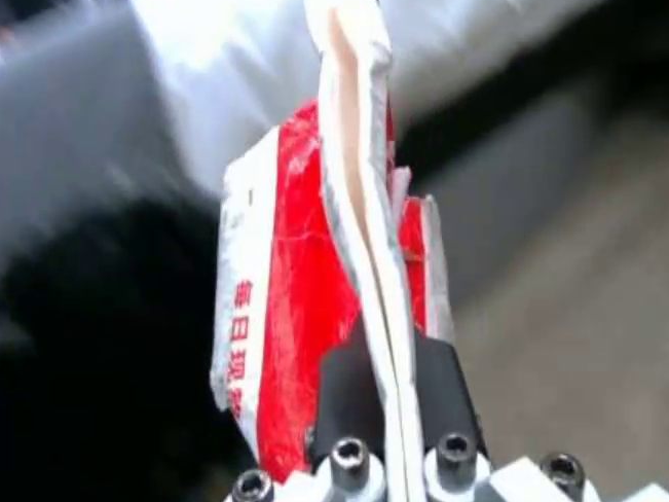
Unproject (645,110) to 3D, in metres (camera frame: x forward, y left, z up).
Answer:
(1.264, -0.783, 0.264)

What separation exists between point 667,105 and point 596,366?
0.797 meters

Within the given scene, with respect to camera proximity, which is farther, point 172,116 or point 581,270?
point 581,270

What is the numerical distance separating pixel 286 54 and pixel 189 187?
0.595ft

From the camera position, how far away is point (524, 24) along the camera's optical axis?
33.67 inches

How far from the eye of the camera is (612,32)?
3.464ft

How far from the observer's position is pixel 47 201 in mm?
576

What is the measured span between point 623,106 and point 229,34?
3.617 ft

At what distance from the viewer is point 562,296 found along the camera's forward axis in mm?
864

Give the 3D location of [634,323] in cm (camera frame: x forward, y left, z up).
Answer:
(75.8, -45.7, -8.3)

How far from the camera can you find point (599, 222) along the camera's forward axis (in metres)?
0.989

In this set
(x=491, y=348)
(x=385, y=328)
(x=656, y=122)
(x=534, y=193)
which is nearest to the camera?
(x=385, y=328)

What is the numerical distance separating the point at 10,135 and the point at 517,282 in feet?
2.650

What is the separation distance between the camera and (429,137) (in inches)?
33.94

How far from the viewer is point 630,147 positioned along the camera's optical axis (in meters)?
1.164

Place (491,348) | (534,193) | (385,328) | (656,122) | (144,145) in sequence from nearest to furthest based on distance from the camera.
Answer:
1. (385,328)
2. (144,145)
3. (491,348)
4. (534,193)
5. (656,122)

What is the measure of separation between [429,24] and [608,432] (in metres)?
0.490

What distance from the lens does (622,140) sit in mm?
1203

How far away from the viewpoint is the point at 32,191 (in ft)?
1.870

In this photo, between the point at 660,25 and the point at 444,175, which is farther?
the point at 660,25

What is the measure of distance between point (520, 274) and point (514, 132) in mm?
202

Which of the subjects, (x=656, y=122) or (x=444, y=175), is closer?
(x=444, y=175)

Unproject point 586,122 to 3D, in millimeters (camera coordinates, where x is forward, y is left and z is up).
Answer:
(1119, -558, 212)
